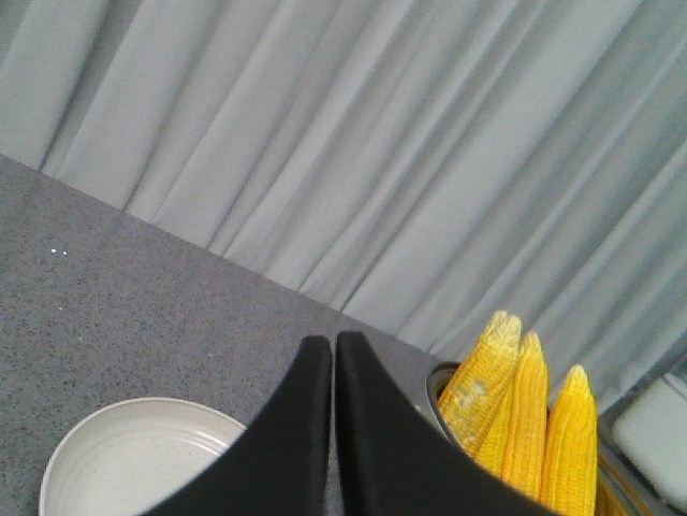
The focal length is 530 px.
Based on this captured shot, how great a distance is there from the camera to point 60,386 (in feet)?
1.417

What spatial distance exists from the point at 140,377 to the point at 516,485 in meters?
0.359

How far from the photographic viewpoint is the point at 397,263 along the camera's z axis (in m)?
0.851

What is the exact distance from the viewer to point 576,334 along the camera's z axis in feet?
3.184

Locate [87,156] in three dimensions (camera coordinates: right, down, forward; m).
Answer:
(-0.332, -0.106, 0.729)

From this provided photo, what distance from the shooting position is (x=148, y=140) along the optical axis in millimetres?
736

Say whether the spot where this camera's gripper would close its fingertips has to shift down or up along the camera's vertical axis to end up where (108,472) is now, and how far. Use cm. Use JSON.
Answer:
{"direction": "down", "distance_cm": 13.6}

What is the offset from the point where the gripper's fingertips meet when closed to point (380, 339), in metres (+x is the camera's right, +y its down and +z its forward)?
(0.079, 0.139, 0.745)

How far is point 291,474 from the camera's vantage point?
66mm

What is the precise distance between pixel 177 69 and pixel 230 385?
1.364 feet

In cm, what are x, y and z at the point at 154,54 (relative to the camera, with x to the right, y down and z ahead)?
(-22.8, -23.1, 68.8)

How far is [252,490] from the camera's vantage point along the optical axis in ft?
0.205

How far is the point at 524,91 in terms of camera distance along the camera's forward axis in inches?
30.20

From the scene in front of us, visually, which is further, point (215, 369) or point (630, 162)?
point (630, 162)

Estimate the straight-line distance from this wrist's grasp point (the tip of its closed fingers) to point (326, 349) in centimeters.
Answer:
1.6

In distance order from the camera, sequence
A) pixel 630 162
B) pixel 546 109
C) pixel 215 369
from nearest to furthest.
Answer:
pixel 215 369, pixel 546 109, pixel 630 162

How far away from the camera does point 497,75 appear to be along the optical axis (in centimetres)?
76.0

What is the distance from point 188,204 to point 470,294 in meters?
0.482

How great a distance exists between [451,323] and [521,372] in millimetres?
368

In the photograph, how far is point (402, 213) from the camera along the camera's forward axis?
0.830 metres

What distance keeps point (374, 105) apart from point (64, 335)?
49.4 centimetres

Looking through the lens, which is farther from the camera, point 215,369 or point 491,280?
point 491,280

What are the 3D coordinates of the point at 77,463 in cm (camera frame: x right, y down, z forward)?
(-17.0, 15.4, 36.1)

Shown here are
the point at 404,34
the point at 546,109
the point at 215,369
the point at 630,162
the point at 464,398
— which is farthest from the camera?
the point at 630,162

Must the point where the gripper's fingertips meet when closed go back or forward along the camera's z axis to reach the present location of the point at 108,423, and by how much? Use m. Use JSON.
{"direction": "forward", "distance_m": 0.276}

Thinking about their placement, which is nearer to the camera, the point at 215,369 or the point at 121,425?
the point at 121,425

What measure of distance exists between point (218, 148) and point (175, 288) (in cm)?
20.6
